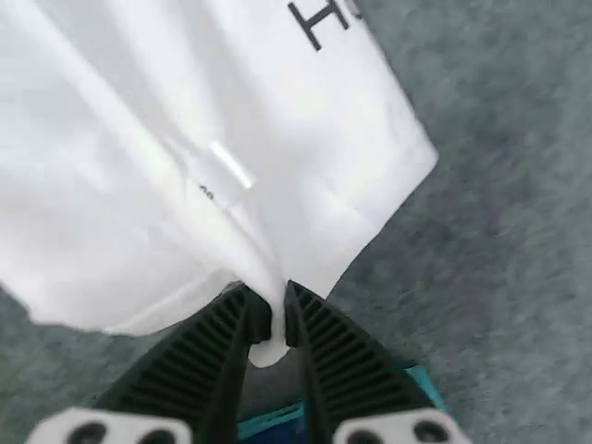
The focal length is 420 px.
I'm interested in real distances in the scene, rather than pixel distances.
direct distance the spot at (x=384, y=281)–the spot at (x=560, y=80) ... 13.0 cm
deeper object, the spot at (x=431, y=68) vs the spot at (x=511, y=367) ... the spot at (x=511, y=367)
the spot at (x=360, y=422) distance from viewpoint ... 7.5 cm
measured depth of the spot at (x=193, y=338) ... 10.0 cm
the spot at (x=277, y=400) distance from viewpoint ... 22.3 cm
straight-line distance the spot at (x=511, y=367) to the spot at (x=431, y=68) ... 18.5 cm
